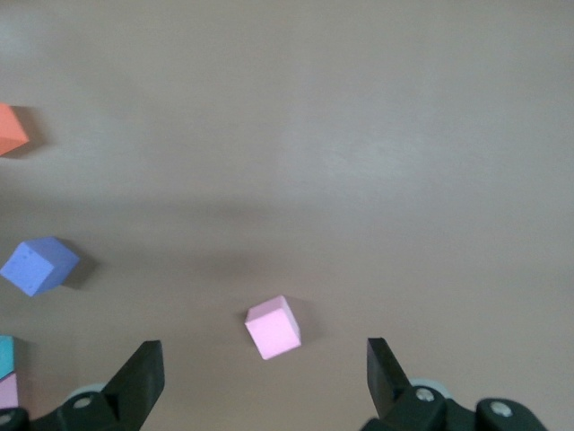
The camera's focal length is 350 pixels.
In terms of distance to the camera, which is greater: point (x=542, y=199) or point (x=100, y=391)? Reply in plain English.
That's point (x=542, y=199).
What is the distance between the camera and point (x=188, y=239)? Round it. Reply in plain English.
Estimated at 56 centimeters.
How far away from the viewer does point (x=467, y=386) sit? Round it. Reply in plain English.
About 57 centimeters from the camera.
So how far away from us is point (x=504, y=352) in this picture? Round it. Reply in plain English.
Roughly 56 centimeters.
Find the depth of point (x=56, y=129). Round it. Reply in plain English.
54 centimeters or so.
